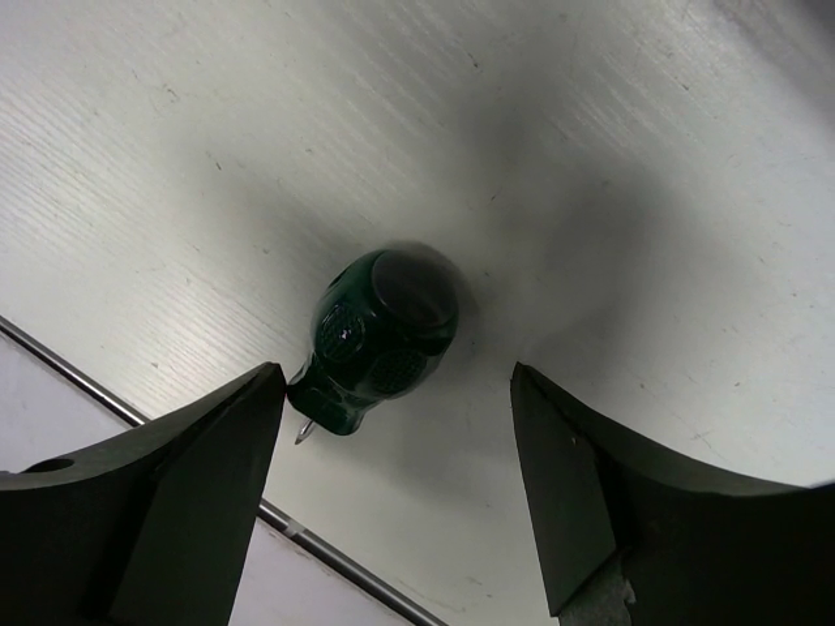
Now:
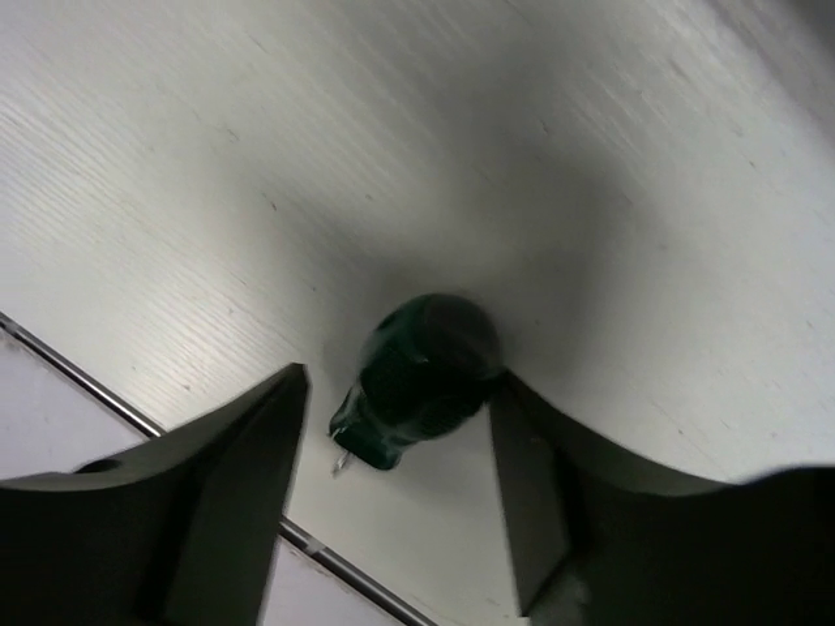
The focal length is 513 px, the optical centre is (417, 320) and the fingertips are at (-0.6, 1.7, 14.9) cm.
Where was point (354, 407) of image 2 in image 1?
[309, 369]
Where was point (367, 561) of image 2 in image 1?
[349, 544]
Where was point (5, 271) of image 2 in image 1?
out of view
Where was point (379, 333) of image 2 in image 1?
[329, 291]
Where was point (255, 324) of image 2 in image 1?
[213, 293]
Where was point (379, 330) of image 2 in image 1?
[329, 288]
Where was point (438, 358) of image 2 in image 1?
[387, 312]
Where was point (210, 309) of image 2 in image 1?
[170, 281]
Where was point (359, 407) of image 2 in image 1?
[314, 369]
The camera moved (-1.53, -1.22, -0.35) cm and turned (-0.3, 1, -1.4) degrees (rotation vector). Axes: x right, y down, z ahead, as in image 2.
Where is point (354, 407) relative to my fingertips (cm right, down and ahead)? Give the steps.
In image 1: (309, 369)
Lens distortion: small
With the camera's turn undone = (309, 369) rotated by (0.3, -1, 1.4) degrees = (299, 364)
Disparity in x = 299 − 354 = -55 px
Pixels from centre = 299 − 417 = -118 px
Depth = (focal length × move right − pixels from centre × move ahead) / disparity = (513 × (-1.53) − (-118) × (-0.35)) / (-55) = (-784.89 − 41.3) / (-55) = -826.19 / (-55) = 15.0 cm
Right of the camera = (x − centre x) × depth / focal length = (354 − 417) × 15.0 / 513 = -1.8 cm
Down from the camera = (y − centre y) × depth / focal length = (407 − 320) × 15.0 / 513 = 2.5 cm
From the fingertips = (right, down, depth) − fingertips = (-1.8, 2.5, 15.0) − (-0.6, 1.7, 14.9) = (-1.2, 0.8, 0.1) cm
Between the fingers? yes
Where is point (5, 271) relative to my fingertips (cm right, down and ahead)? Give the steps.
In image 1: out of view, so can't triangulate
Estimated depth ≈ 19.0 cm
Right of the camera ≈ -15.5 cm
Down from the camera ≈ -1.8 cm
From the fingertips = (right, down, depth) − fingertips = (-15.5, -1.8, 19.0) − (-0.6, 1.7, 14.9) = (-14.9, -3.5, 4.1) cm
Between the fingers? no
